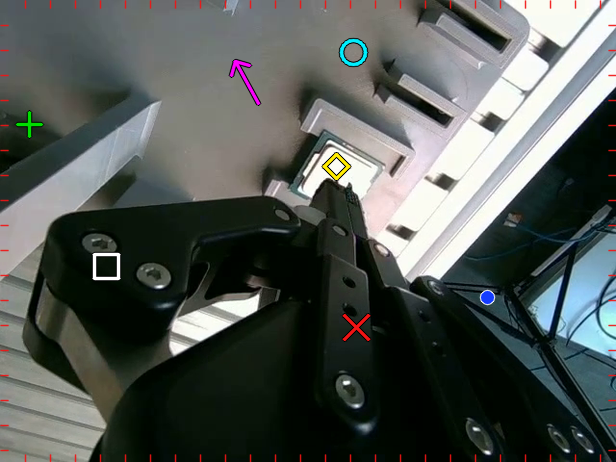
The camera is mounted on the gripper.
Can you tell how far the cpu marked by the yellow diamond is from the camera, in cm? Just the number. 19.4
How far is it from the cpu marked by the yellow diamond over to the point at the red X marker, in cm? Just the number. 12.6
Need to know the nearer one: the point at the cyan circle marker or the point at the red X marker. point at the red X marker
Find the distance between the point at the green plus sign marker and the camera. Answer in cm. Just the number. 19.7
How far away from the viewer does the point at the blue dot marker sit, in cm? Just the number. 130.9
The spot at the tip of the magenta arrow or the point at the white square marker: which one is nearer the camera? point at the white square marker
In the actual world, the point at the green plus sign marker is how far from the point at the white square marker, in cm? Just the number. 17.6
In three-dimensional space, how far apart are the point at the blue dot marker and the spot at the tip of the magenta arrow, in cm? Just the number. 134.5
